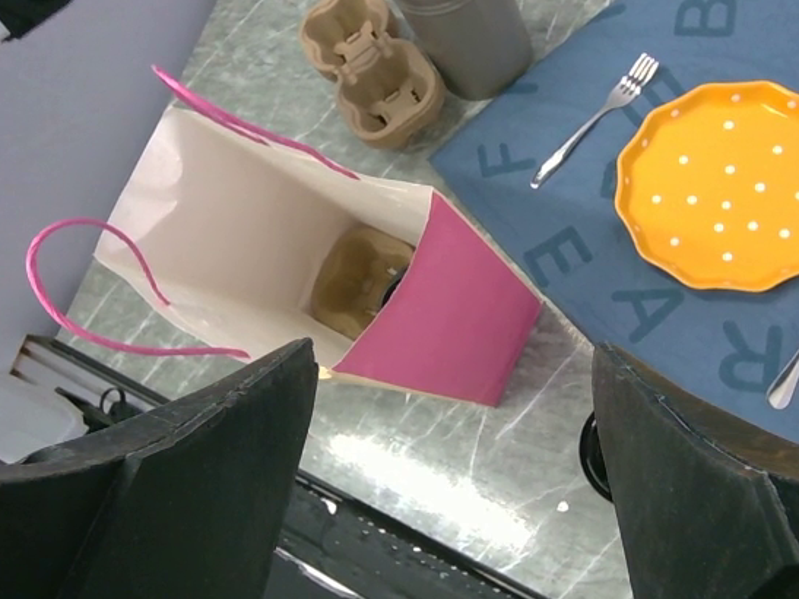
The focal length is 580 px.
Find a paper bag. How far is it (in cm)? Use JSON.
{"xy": [234, 209], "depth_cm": 44.1}
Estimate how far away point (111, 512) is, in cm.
6.7
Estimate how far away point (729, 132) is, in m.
0.518
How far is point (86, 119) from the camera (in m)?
0.742
